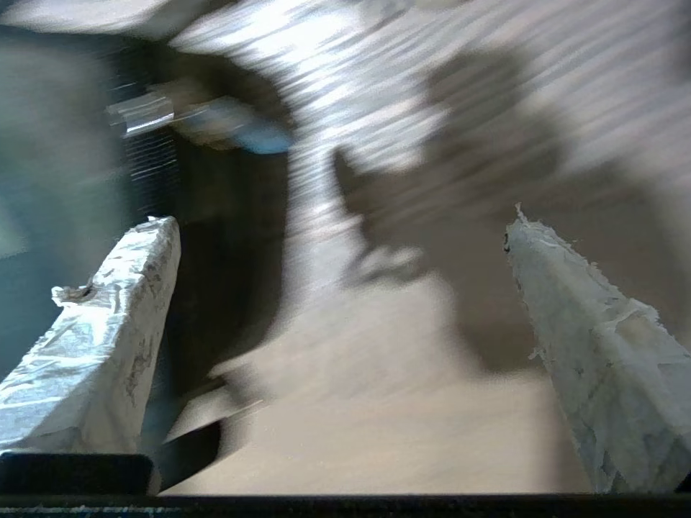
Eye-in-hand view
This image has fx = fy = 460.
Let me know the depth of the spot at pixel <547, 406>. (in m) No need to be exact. 0.37
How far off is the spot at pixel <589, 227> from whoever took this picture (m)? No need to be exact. 0.33
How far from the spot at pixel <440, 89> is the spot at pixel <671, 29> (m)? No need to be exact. 0.13
